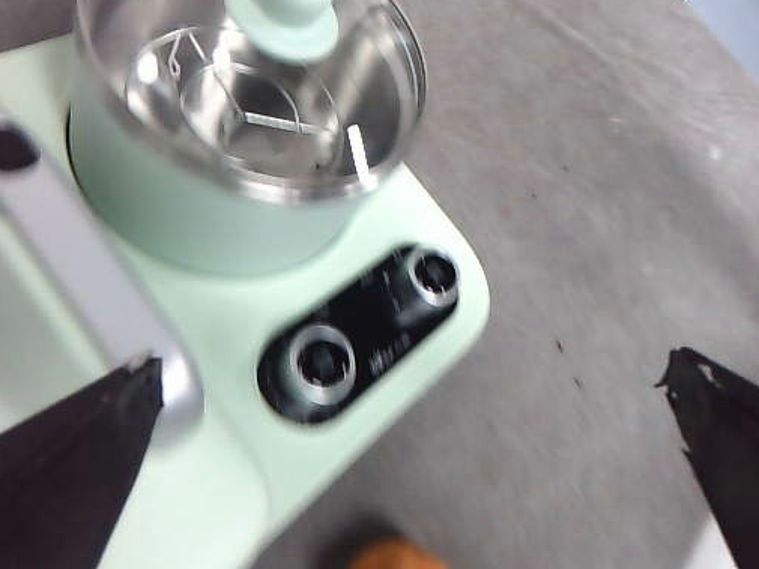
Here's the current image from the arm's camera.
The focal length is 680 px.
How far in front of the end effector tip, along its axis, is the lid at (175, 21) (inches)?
Around 9 inches.

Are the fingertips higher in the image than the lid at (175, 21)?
No.

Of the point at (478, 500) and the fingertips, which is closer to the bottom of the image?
The point at (478, 500).

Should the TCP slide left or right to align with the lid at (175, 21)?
Left.

